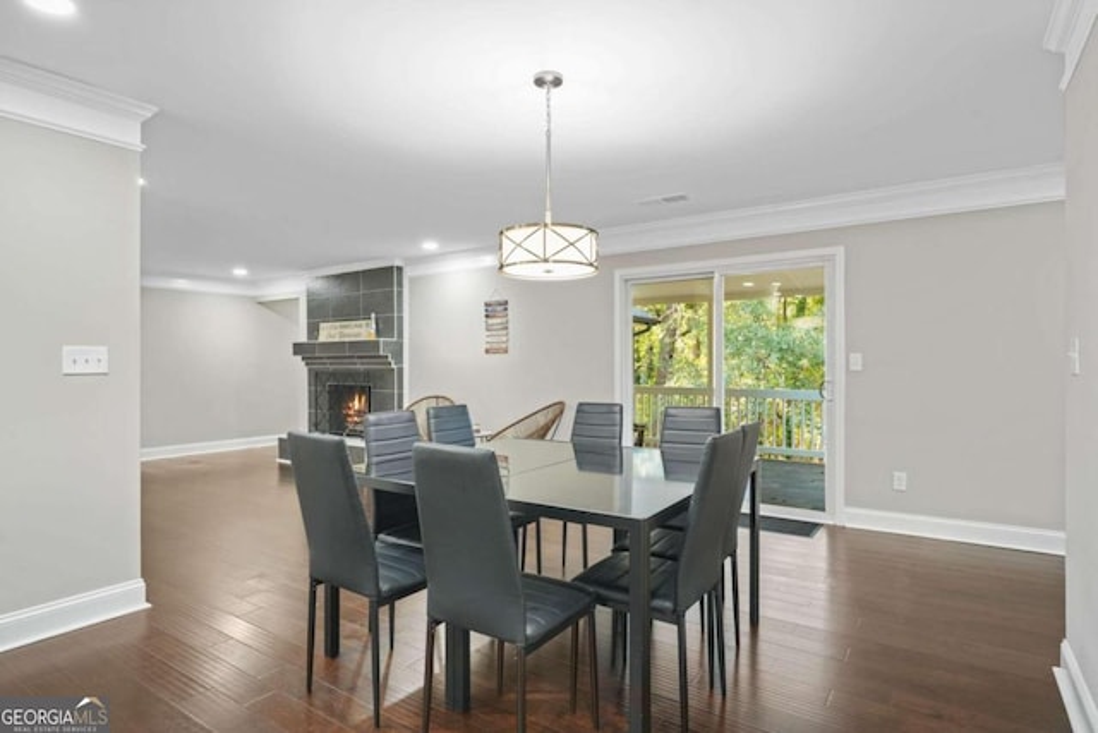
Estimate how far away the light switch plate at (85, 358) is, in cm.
272.3
